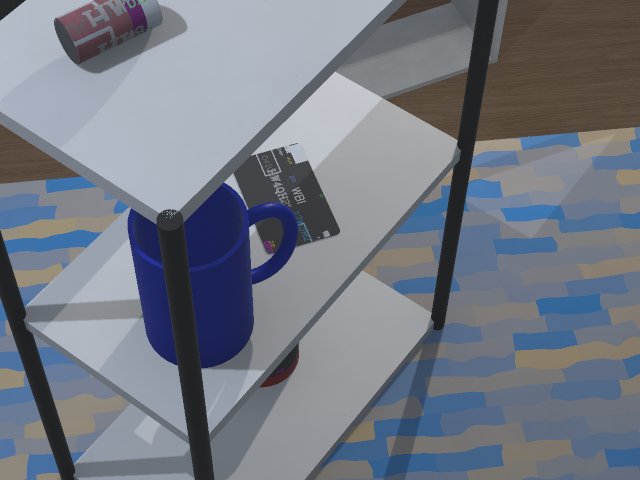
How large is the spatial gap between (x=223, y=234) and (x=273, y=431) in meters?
0.298

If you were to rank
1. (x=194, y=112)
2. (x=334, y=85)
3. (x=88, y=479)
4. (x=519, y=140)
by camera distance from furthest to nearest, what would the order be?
(x=519, y=140) > (x=88, y=479) > (x=334, y=85) > (x=194, y=112)

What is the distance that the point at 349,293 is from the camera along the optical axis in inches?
46.28

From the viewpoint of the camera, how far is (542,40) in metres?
2.544

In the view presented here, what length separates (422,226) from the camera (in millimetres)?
1234

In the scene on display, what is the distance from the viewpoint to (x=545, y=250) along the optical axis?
1.220 m

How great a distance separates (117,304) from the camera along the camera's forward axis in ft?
2.909

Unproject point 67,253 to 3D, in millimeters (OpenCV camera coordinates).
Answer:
(-230, 12, 1211)

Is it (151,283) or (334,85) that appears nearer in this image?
(151,283)

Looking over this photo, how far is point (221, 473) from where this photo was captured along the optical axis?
3.523 ft

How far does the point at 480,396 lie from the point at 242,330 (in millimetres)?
344

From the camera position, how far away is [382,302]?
117.1 centimetres

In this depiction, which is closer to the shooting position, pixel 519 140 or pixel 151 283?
pixel 151 283

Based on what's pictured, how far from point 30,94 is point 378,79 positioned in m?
1.816

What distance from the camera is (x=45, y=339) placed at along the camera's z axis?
0.878 meters

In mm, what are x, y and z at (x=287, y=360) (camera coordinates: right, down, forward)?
(-27, 100, 1102)

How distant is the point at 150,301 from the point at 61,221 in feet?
1.460
